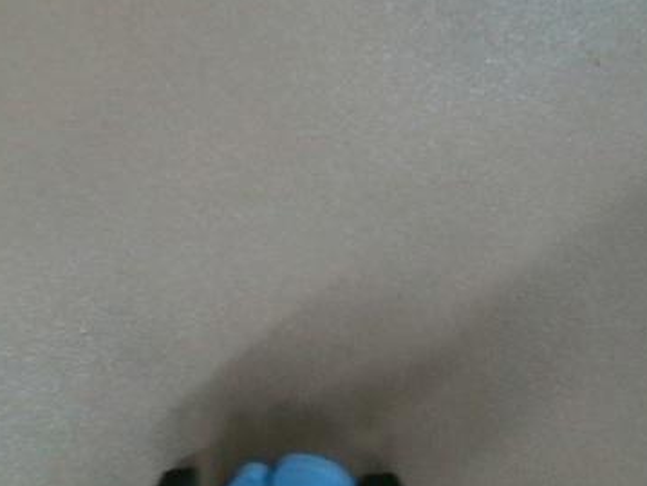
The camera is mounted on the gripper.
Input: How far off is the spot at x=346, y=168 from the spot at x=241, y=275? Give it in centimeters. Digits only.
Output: 3.2
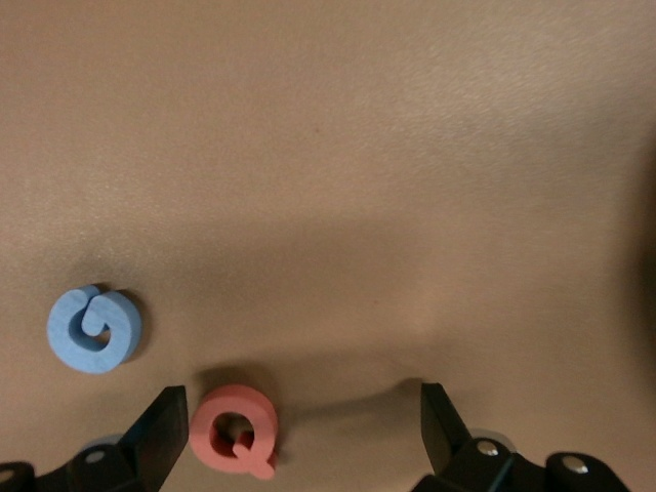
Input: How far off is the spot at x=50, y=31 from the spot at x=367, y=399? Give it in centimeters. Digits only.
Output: 17.3
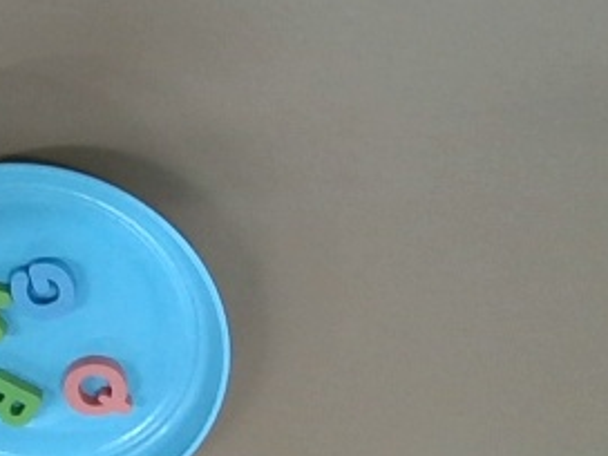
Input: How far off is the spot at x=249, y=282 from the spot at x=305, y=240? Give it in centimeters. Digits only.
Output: 3.5
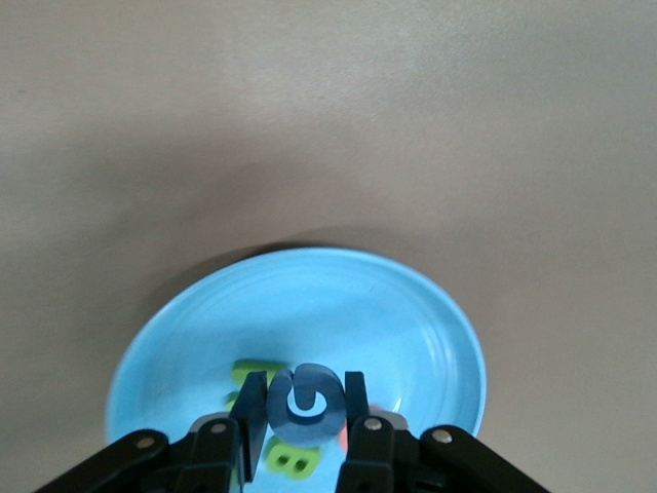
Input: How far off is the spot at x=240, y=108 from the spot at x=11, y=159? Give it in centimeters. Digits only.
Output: 10.2
